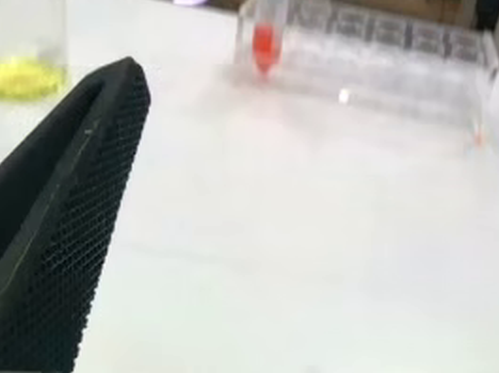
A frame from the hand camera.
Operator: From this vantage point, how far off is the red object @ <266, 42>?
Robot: 57.1 centimeters
